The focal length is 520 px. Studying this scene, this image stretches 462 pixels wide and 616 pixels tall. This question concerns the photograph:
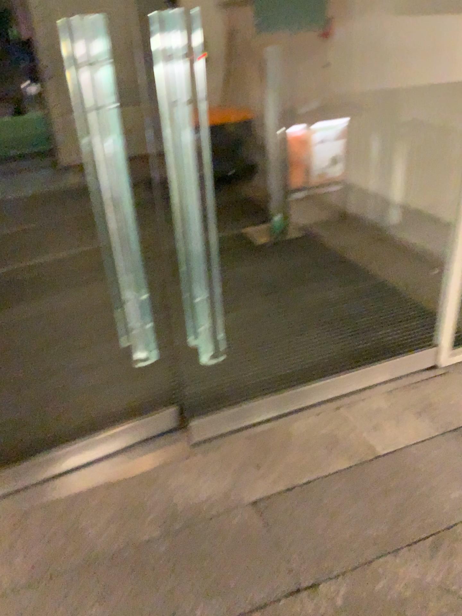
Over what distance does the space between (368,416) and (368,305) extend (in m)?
1.02

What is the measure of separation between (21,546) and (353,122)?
347cm

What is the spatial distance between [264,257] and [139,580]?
2608 mm

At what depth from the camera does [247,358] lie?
2.68 meters

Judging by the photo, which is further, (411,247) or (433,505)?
(411,247)

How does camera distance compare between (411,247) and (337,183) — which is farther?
(337,183)

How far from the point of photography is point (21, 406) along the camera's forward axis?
2426mm

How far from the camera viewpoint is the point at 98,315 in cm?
321

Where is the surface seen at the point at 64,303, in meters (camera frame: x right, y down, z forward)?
(-1.09, 0.01, 3.39)

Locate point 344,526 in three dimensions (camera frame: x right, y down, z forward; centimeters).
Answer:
(38, 76, 173)

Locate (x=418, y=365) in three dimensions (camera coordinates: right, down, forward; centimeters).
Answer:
(90, 31, 246)

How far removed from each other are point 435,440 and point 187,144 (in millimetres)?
1490

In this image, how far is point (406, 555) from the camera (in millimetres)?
1612

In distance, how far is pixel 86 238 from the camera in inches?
178

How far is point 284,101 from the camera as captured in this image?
471 centimetres

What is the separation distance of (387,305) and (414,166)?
100cm

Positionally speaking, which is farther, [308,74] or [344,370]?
[308,74]

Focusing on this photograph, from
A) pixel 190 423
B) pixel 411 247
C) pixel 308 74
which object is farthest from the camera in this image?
pixel 308 74

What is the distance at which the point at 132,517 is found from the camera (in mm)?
1812

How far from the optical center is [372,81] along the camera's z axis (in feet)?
11.7

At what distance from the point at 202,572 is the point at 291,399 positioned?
0.84 meters

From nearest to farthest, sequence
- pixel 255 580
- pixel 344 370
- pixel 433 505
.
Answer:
1. pixel 255 580
2. pixel 433 505
3. pixel 344 370

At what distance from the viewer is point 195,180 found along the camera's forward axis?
1.64 m
